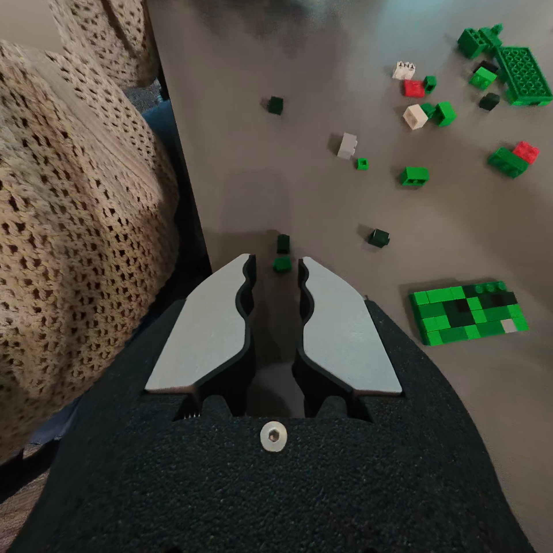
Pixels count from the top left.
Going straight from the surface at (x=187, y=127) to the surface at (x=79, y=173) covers 8.2 centimetres.
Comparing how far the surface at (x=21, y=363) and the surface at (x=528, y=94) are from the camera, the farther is the surface at (x=528, y=94).
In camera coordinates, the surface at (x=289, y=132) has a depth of 18.4 centimetres.
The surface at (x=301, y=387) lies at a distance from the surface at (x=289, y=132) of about 18.6 centimetres.
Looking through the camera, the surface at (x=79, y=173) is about 15.6 centimetres away.
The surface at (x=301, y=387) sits 7.7 centimetres from the camera.
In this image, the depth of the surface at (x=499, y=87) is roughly 20.7 centimetres.
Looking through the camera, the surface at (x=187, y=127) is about 18.2 centimetres away.
